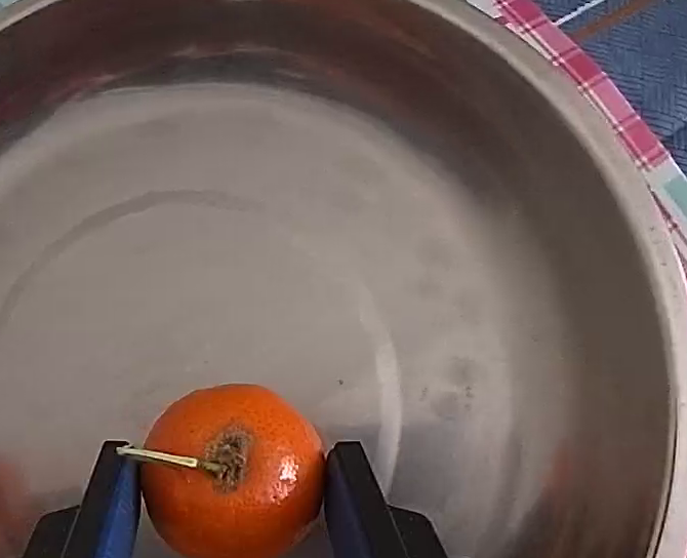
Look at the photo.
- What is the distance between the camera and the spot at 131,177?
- 167 millimetres.
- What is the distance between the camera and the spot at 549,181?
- 137 millimetres.
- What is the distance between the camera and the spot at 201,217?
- 163 millimetres.
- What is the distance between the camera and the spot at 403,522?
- 97 millimetres.
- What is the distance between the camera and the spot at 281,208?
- 162 millimetres.
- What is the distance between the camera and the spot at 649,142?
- 162 millimetres.
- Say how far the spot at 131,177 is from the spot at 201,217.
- 25 millimetres.
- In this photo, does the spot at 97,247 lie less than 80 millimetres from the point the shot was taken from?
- No.
